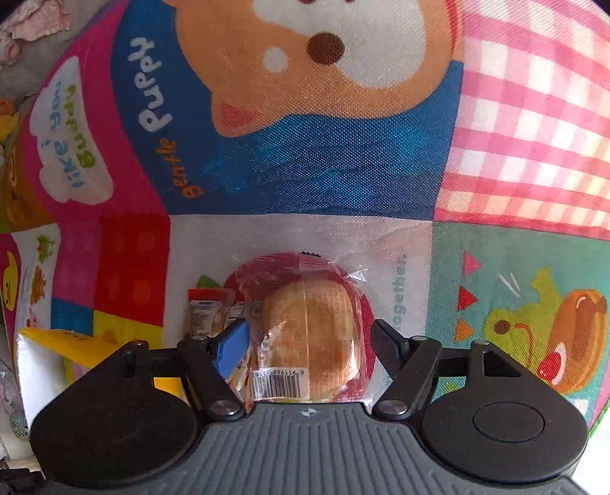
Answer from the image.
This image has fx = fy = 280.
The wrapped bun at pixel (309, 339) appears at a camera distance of 15.8cm.
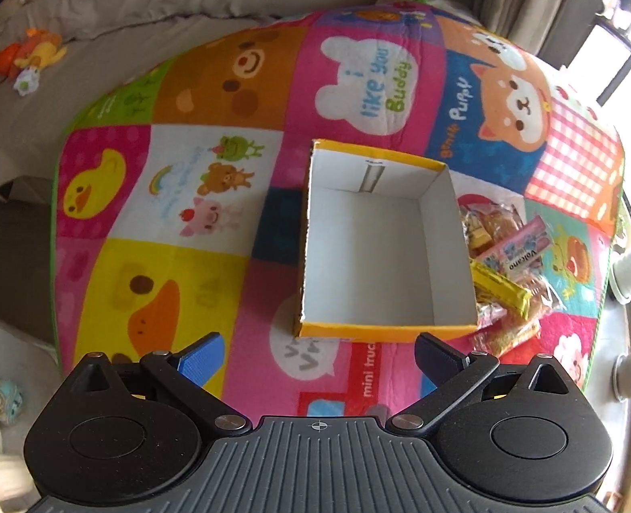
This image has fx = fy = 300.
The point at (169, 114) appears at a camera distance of 36.4cm.
